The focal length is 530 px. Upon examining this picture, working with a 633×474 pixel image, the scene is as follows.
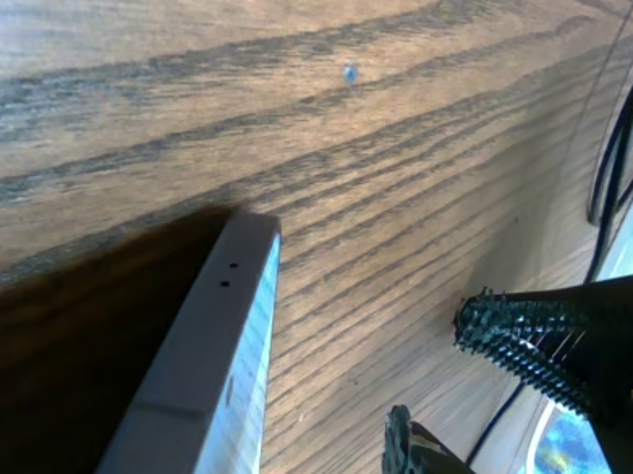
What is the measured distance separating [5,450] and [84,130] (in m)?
0.047

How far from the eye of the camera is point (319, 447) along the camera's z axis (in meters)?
0.156

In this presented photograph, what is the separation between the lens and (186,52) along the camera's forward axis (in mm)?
68

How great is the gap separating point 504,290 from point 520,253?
0.020 meters

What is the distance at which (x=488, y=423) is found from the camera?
363 millimetres

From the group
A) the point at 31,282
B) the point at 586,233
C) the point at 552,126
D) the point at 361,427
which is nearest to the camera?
the point at 31,282

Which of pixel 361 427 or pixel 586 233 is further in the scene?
pixel 586 233

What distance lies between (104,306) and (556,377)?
0.190 m

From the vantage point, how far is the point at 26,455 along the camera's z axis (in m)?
0.073

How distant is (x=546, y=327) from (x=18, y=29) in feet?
0.643

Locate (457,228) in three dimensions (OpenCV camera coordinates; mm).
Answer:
(43, -2, 167)

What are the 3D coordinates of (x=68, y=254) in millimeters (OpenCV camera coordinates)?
(-32, 2, 66)

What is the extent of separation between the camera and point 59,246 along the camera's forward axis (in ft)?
0.212

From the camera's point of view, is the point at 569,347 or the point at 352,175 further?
the point at 569,347

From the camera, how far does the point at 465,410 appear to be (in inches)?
11.47

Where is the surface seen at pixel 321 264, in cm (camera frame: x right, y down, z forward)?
(0.1, 0.6, 11.4)

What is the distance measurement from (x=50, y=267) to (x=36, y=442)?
0.029 meters

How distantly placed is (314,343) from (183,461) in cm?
7.7

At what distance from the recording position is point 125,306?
3.02 inches

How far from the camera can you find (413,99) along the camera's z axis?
116 millimetres

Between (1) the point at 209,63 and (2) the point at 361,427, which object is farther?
(2) the point at 361,427

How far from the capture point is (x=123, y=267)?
74 mm

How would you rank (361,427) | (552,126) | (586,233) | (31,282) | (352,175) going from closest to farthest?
(31,282), (352,175), (361,427), (552,126), (586,233)
